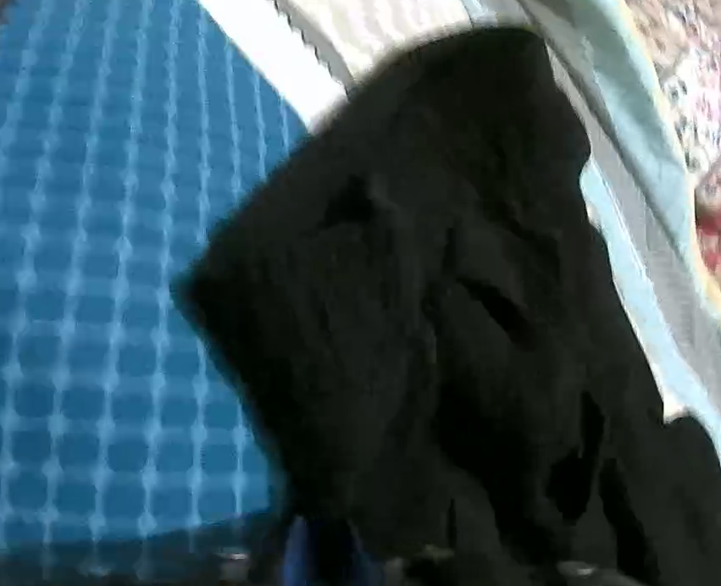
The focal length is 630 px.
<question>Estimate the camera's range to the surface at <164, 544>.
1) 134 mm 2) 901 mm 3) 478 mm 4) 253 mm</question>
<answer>1) 134 mm</answer>
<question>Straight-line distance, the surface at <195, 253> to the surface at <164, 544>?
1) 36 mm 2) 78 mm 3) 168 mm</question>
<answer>2) 78 mm</answer>
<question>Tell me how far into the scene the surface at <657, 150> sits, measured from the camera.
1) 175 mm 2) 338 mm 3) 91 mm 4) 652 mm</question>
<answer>4) 652 mm</answer>
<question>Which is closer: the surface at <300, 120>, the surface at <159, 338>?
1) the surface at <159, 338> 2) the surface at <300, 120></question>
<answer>1) the surface at <159, 338></answer>
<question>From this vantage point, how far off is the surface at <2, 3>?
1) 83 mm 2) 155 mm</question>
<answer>2) 155 mm</answer>
